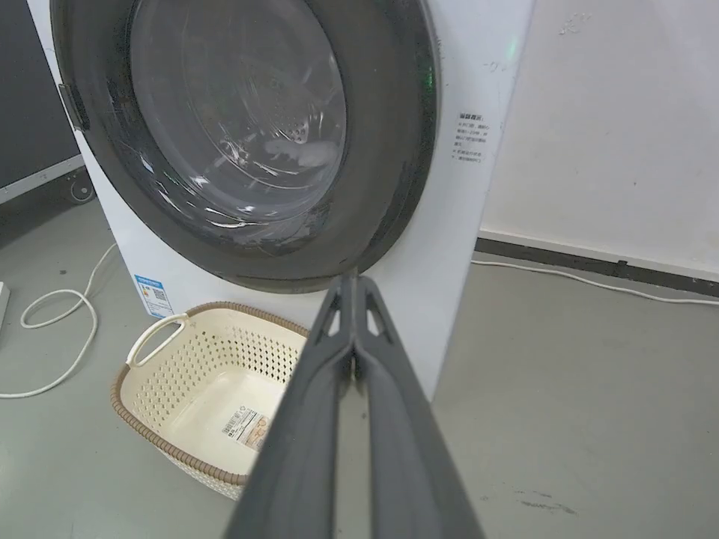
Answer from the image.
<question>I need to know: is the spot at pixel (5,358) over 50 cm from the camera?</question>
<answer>Yep.</answer>
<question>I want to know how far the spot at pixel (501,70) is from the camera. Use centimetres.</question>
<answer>32.3 cm.</answer>
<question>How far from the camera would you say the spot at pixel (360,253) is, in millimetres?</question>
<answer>429 mm.</answer>
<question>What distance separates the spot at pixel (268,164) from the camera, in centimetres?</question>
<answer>48.7 cm.</answer>
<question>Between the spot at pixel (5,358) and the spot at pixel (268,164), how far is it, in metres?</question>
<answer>0.726 m.</answer>
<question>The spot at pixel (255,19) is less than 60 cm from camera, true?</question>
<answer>Yep.</answer>
